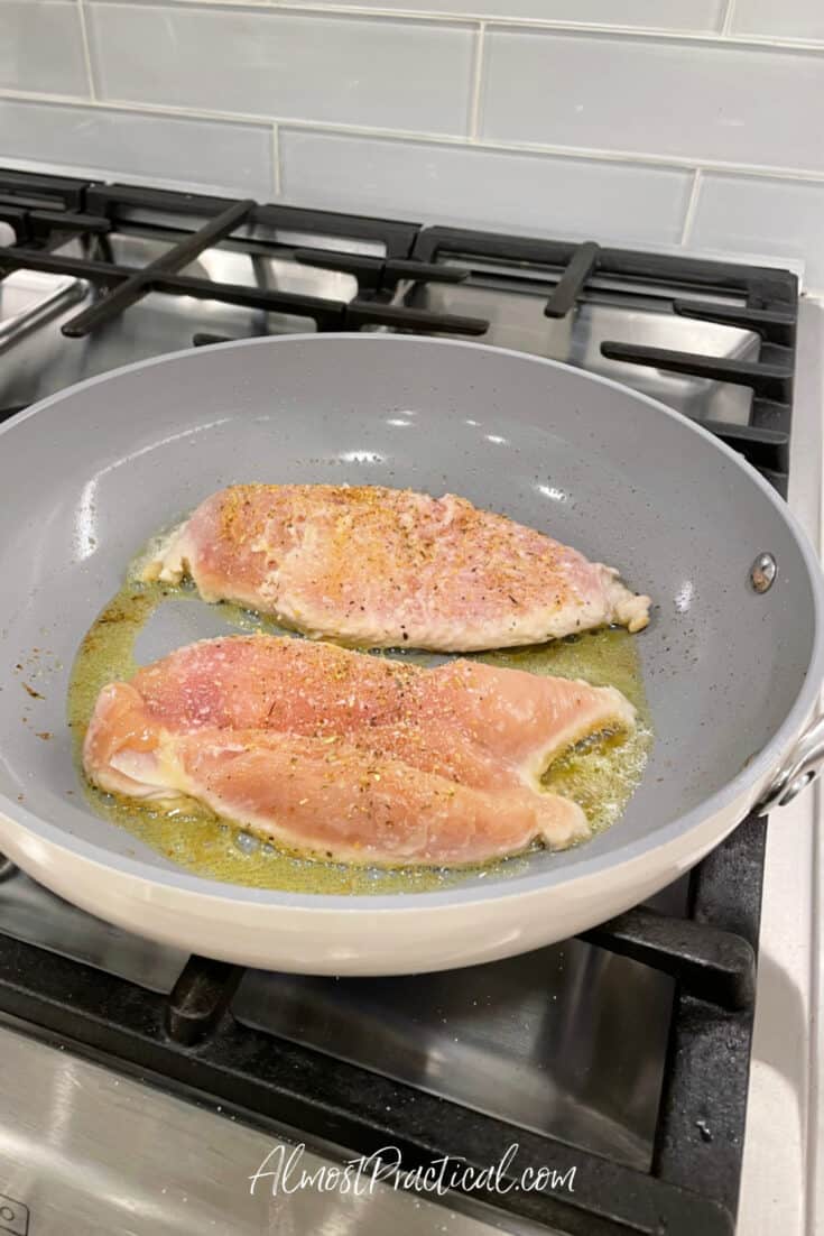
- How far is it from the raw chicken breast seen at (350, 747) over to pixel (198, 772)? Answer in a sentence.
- The direct distance between the raw chicken breast seen at (350, 747) and pixel (198, 772) works out to 0.055 meters.
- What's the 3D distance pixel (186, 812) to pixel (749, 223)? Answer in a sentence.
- The real-world distance between pixel (186, 812) and pixel (749, 223) is approximately 0.424 meters.
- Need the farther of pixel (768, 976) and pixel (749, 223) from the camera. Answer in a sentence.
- Between pixel (768, 976) and pixel (749, 223), the greater distance from the camera belongs to pixel (749, 223).
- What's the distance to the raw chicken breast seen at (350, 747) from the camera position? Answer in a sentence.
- The picture puts the raw chicken breast seen at (350, 747) at a depth of 0.521 meters.
